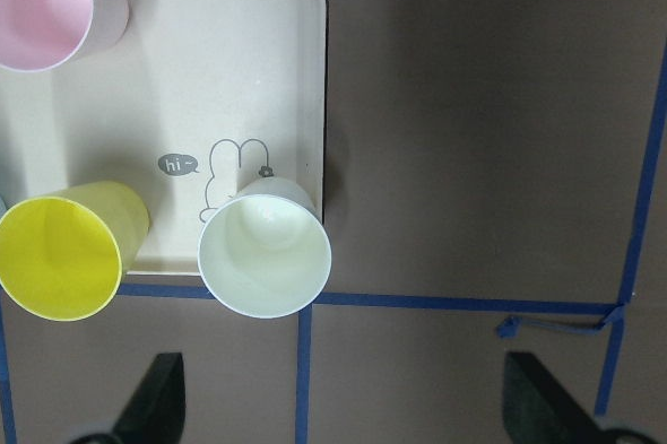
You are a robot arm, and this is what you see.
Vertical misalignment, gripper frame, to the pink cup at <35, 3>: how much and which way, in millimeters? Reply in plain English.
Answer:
Move 143 millimetres up.
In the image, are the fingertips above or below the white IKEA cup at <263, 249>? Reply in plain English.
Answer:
The fingertips appear below the white IKEA cup at <263, 249> in the image.
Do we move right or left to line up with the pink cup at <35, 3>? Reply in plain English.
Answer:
Left, that's it.
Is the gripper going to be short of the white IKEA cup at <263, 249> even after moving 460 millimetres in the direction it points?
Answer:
no
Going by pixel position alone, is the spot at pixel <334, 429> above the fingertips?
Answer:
No.
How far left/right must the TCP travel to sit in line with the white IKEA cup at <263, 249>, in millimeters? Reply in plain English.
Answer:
Roughly 47 millimetres to the left.
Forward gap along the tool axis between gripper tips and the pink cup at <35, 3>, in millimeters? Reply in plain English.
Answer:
That'd be 176 millimetres.
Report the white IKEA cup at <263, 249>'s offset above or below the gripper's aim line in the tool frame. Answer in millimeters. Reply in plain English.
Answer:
It's 23 millimetres down.
